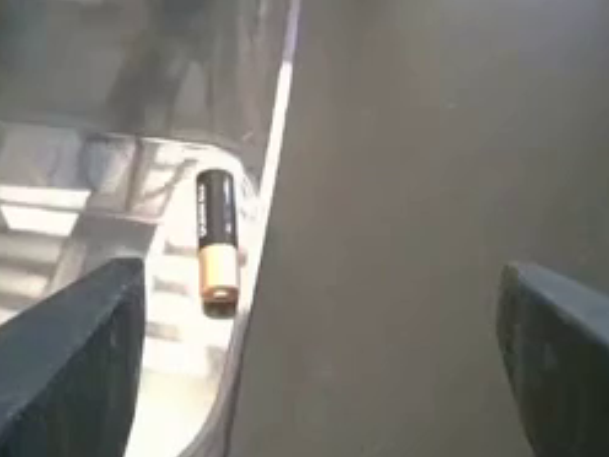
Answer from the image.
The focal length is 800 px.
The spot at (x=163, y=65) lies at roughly 32.5 centimetres from the camera.
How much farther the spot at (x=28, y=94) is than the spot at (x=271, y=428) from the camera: 5.9 centimetres.
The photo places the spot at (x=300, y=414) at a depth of 26.6 centimetres.
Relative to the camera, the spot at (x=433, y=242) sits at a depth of 30.0 centimetres.
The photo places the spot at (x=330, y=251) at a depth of 29.6 centimetres.
